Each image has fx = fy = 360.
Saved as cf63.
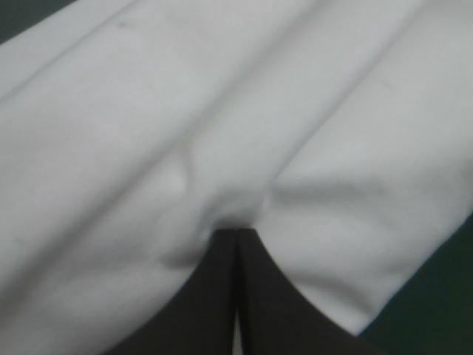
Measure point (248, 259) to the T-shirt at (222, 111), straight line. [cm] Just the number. 4.8
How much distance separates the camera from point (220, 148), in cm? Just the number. 11.6
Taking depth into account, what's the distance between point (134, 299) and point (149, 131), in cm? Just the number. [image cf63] 5.1
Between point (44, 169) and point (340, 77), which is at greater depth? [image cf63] point (340, 77)
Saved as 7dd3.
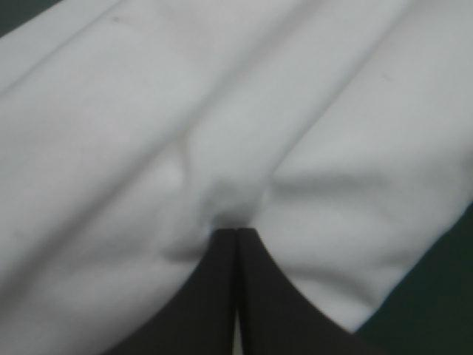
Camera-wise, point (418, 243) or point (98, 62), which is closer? point (98, 62)
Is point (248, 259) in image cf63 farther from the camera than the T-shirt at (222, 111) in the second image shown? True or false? False.
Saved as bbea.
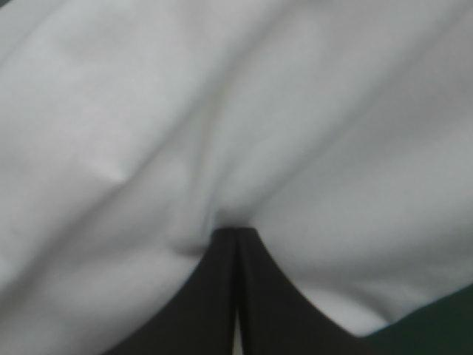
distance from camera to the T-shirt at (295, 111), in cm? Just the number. 12.0
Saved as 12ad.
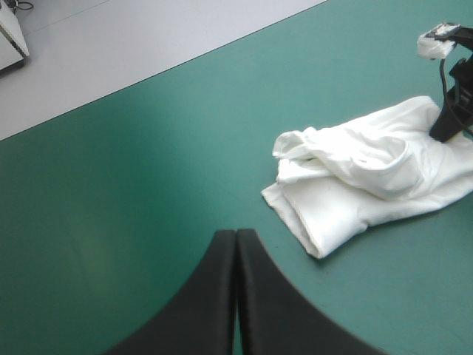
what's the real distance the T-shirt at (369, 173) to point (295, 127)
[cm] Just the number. 14.8
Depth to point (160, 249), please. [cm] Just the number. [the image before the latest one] 11.5
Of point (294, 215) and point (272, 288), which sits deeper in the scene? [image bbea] point (294, 215)
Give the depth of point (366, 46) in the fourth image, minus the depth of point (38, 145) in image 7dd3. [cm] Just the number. 52.5
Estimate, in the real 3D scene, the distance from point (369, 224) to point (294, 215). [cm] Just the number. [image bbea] 2.7
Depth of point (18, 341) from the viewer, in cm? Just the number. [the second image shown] 10.4
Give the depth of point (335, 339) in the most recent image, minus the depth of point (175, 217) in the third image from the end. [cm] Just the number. -5.2
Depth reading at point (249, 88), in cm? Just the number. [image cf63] 12.0
